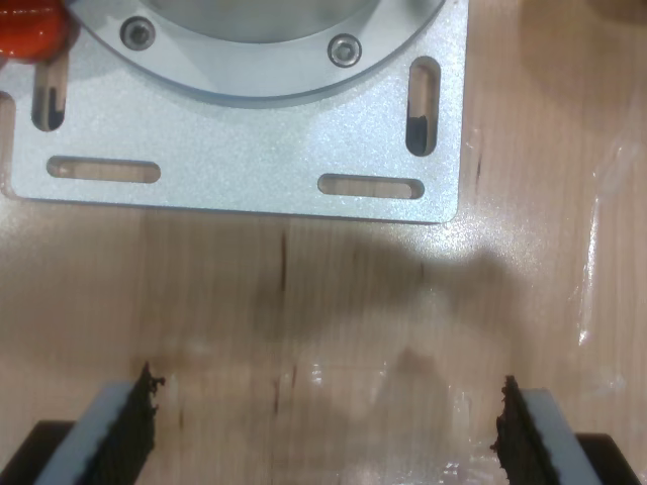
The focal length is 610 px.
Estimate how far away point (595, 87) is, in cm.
19.0
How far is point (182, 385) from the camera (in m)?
0.18
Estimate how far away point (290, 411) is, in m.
0.18
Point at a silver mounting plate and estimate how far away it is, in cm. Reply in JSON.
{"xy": [225, 159], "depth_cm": 17.3}
